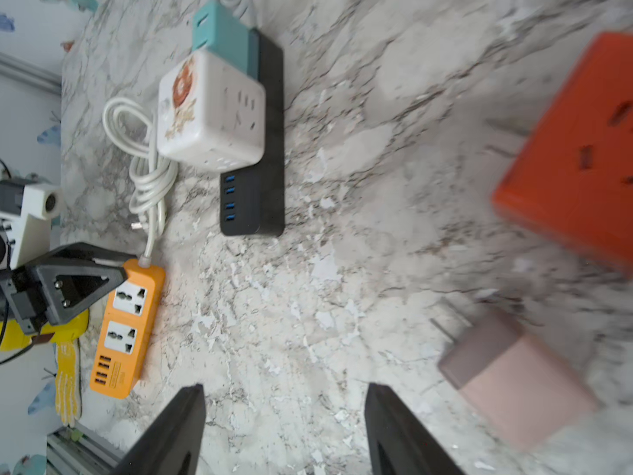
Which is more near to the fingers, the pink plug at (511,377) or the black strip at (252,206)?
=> The pink plug
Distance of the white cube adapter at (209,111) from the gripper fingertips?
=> 6.1 in
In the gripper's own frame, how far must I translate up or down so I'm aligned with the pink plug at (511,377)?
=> Down 0.9 in
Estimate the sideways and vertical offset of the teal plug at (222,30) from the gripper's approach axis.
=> Left 1.6 in; up 4.7 in
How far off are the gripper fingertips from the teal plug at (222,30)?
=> 8.6 in
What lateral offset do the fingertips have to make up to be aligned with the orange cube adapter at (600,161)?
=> Right 4.2 in
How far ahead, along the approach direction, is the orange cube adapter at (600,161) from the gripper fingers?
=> 1.3 in
